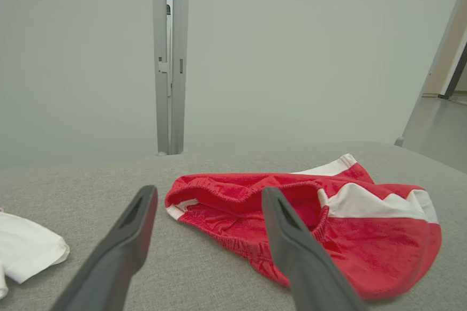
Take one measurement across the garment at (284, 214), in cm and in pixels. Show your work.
Actual size ≈ 30.5 cm
Opposite edges: (166, 196), (440, 239)
Apparent size = √((440 − 166)² + (239 − 196)²) = 277 px
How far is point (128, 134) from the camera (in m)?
0.732
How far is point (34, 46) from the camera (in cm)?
57.1
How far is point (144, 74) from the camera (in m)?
0.670
